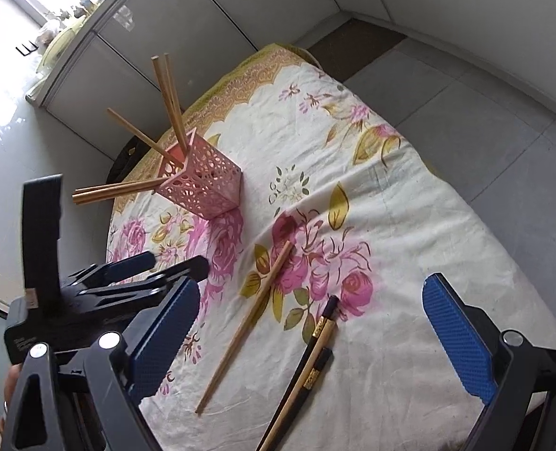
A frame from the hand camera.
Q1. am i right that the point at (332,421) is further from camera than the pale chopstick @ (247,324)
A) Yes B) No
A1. B) No

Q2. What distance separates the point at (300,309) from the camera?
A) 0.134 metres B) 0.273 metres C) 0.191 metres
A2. B) 0.273 metres

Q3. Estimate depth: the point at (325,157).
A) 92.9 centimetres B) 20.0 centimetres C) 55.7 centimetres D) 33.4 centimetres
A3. D) 33.4 centimetres

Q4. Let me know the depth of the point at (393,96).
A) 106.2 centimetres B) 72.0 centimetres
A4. B) 72.0 centimetres

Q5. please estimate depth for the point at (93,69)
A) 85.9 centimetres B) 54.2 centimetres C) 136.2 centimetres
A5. A) 85.9 centimetres

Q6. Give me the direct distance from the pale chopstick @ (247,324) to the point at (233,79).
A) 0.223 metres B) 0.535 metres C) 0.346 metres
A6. B) 0.535 metres

